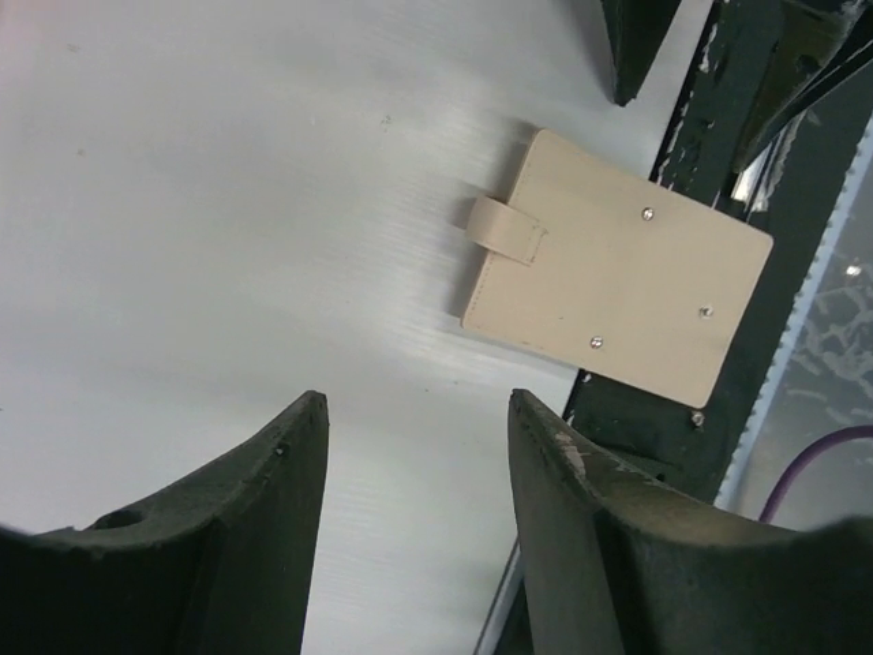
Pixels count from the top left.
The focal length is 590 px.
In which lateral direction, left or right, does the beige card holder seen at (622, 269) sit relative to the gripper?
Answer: Right.
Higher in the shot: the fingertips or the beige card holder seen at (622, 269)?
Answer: The beige card holder seen at (622, 269).
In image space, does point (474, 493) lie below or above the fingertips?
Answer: Below.
